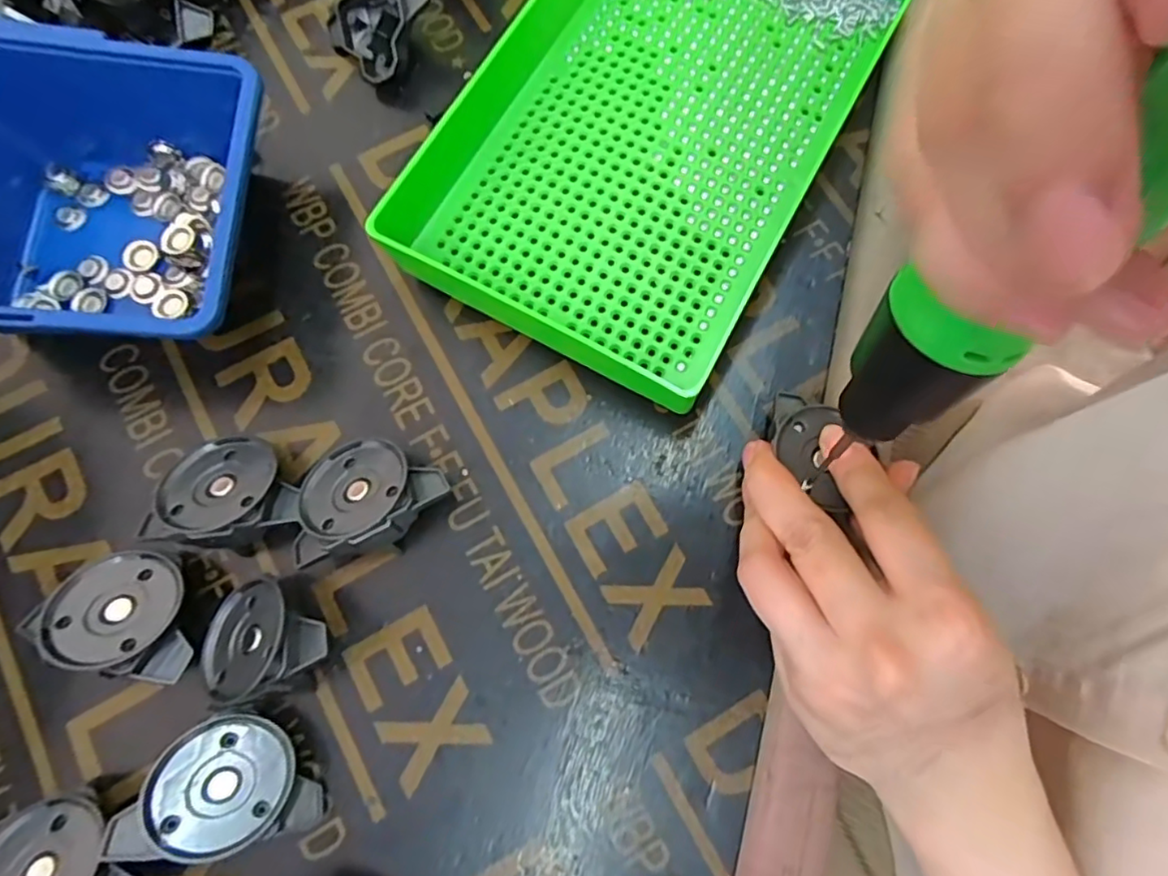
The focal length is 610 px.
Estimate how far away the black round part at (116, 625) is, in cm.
22.8
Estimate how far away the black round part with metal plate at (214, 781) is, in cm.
21.4
